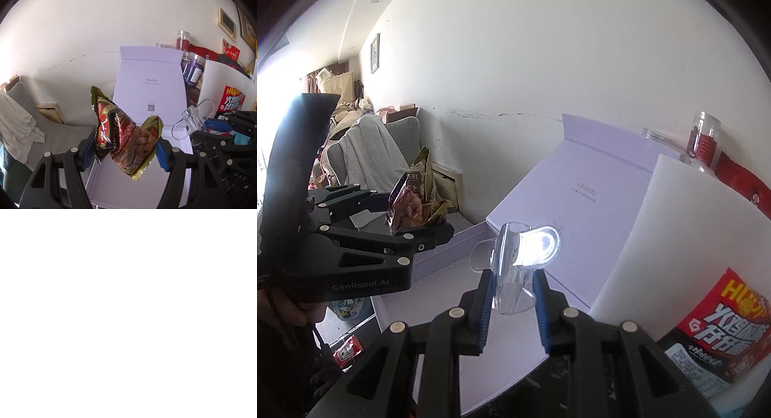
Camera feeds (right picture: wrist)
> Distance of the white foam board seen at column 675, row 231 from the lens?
107 mm
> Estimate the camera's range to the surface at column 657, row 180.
107 mm
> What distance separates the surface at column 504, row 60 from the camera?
427 mm
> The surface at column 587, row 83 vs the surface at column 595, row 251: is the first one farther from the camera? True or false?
True
